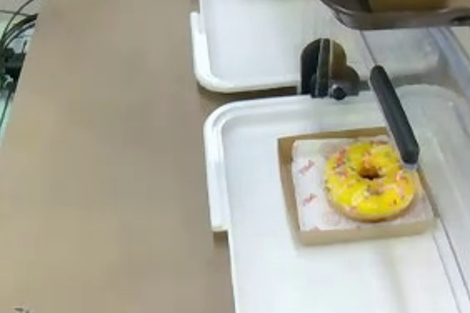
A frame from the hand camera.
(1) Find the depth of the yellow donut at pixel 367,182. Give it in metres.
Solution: 0.572 m
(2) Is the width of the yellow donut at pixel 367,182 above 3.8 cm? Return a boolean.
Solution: True
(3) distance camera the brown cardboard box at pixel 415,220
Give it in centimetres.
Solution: 55.1 cm
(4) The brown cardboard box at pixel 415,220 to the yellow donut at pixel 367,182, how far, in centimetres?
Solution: 6.1 cm
